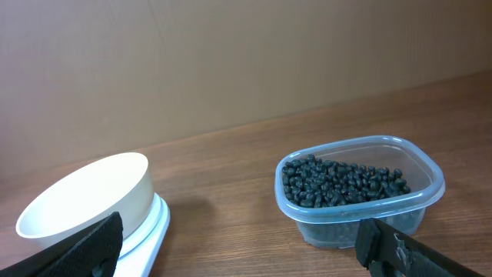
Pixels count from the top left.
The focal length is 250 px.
Q: Which half of the picture would contain the small scale @ <141, 246>, right or left, after a flip that keeps the top and bottom edges where they are?
A: left
B: right
A: B
Q: Of the left or right border of the picture, which does the small scale @ <141, 246> sit away from?
A: right
B: left
A: A
